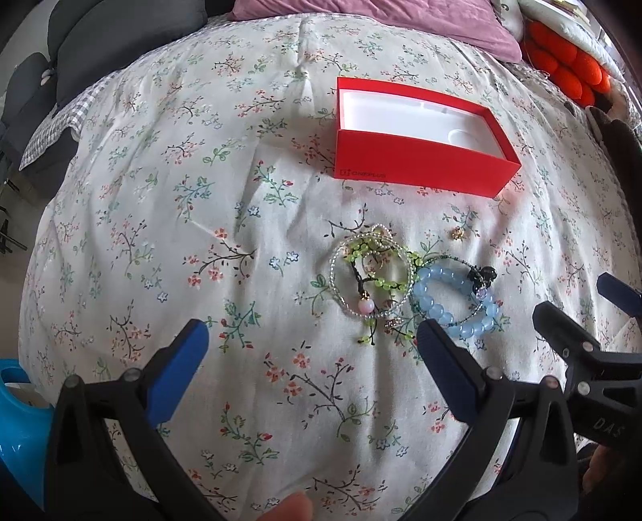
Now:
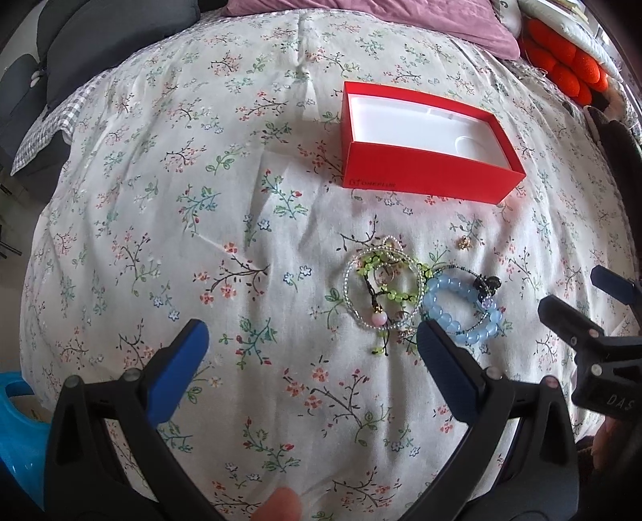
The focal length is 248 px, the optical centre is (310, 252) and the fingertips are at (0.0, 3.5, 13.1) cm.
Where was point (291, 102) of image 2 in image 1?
[288, 100]
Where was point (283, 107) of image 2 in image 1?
[280, 104]
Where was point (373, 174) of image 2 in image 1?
[363, 164]
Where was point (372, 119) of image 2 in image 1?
[364, 112]
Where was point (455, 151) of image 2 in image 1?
[447, 141]
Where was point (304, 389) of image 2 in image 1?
[284, 375]
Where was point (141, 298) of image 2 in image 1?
[133, 281]
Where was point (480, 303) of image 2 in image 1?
[475, 295]
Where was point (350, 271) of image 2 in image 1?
[337, 258]
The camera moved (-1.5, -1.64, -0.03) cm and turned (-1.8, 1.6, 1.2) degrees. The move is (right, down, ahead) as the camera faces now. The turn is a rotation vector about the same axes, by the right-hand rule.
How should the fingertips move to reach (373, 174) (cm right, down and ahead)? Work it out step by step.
Match in image 1: (363, 164)
Lens distortion: small
Corrected for the turn = (363, 164) rotated by (1.8, -1.6, -1.2) degrees = (354, 155)
Disparity in x = 354 - 373 = -19 px
Pixels from centre = 354 - 310 = 44 px
Depth = (focal length * move right - pixels from centre * move ahead) / disparity = (248 * (-1.5) - 44 * (-0.03)) / (-19) = (-372 - (-1.32)) / (-19) = -370.68 / (-19) = 19.5 cm
Right of the camera: about 5.3 cm
Down from the camera: about -6.5 cm
Offset = (right, down, depth) - fingertips = (5.3, -6.5, 19.5) - (0.0, 3.5, 13.1) = (5.3, -10.0, 6.4) cm
Between the fingers? no
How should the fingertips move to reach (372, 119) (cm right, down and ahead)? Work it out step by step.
Match in image 1: (364, 112)
Lens distortion: too large to triangulate
Depth: about 19.8 cm
Right of the camera: about 5.7 cm
Down from the camera: about -12.2 cm
Offset = (right, down, depth) - fingertips = (5.7, -12.2, 19.8) - (0.0, 3.5, 13.1) = (5.7, -15.7, 6.7) cm
Between the fingers? no
